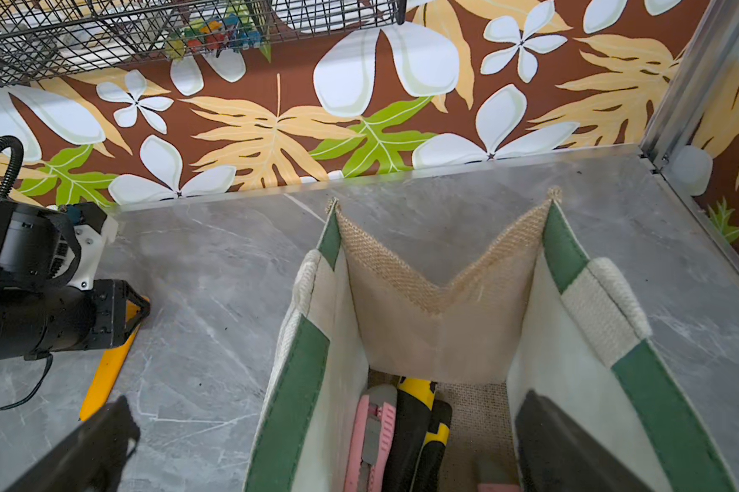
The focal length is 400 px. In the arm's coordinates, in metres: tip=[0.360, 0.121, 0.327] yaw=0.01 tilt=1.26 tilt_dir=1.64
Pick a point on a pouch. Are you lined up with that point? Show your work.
Pouch: at (443, 324)
Going straight down, the gripper lands: below the picture
Offset right in the picture ≈ 0.055 m
Offset up in the picture ≈ 0.088 m
Picture right, in the arm's axes = (cos(yaw), sin(yaw)) = (cos(0.01), sin(0.01)) = (1.000, 0.010)
Picture up, in the arm's axes = (-sin(yaw), cos(yaw)) = (-0.010, 1.000)
Move = offset right × picture right + offset up × picture up = 0.055 × (1.000, 0.010) + 0.088 × (-0.010, 1.000) = (0.054, 0.089) m
Target = tip + move = (0.360, 0.121) + (0.054, 0.089) = (0.414, 0.210) m
Length of the move = √(0.054² + 0.089²) = 0.104 m
Lined up (within 0.02 m)? 0.104 ≥ 0.02, so no
